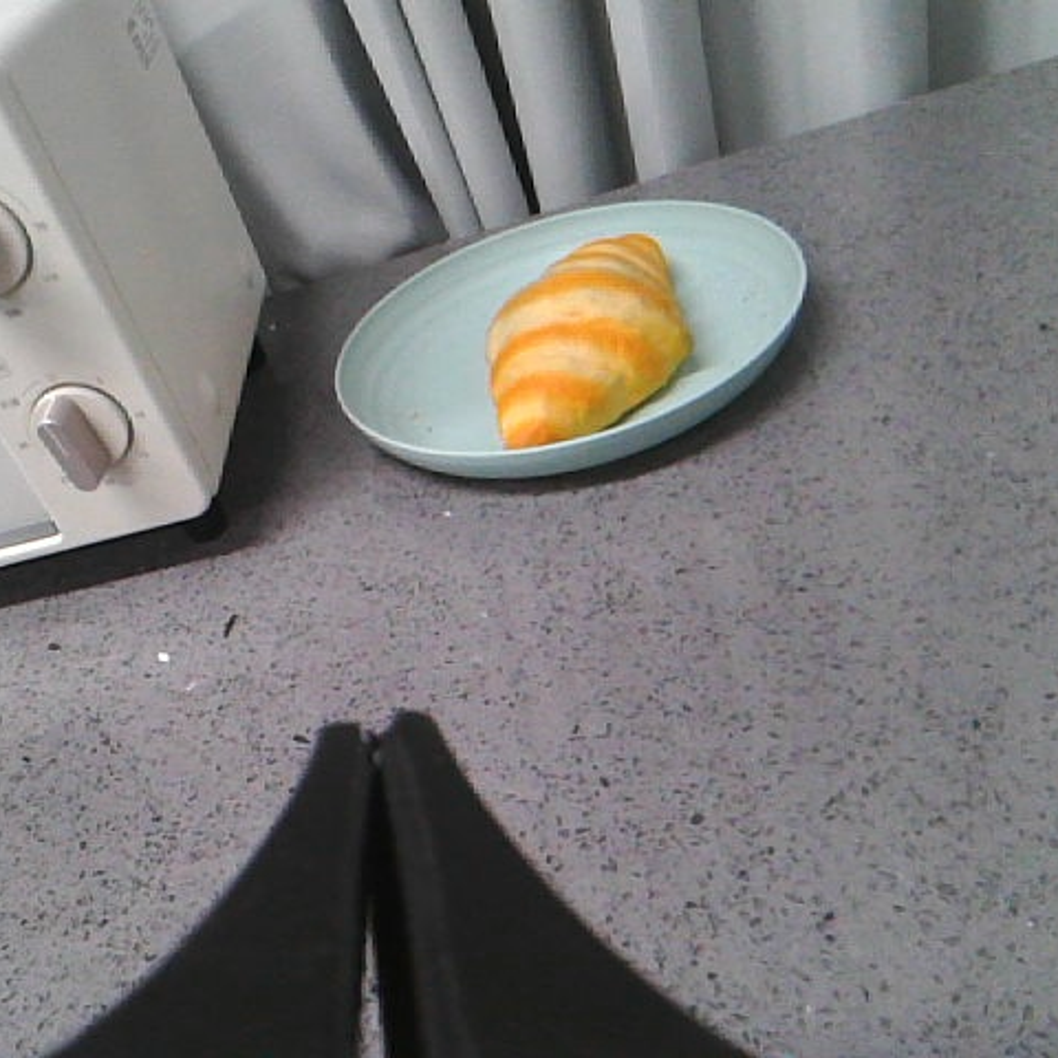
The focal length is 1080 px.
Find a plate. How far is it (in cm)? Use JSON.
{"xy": [411, 373], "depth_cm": 50.5}
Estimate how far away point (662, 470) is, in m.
0.41
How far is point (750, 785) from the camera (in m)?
0.29
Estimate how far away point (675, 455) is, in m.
0.41
